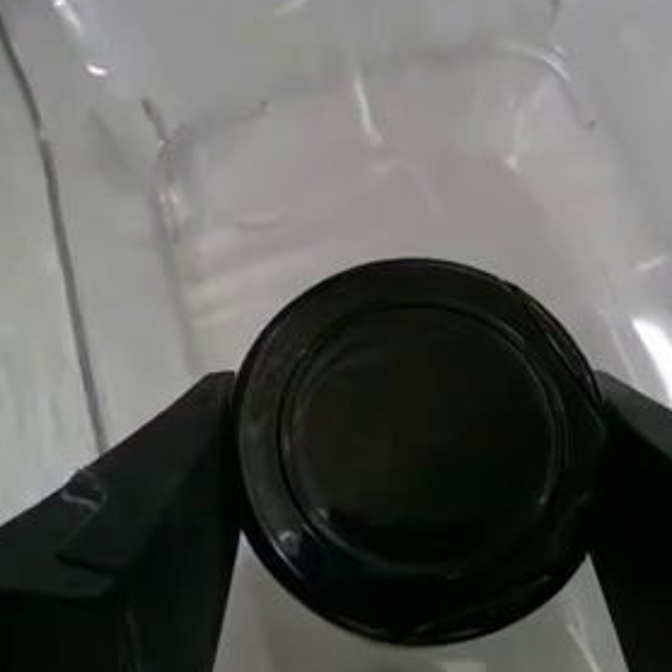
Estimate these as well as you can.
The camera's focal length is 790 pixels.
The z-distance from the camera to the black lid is 3.6 inches.
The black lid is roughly 1.6 inches across.
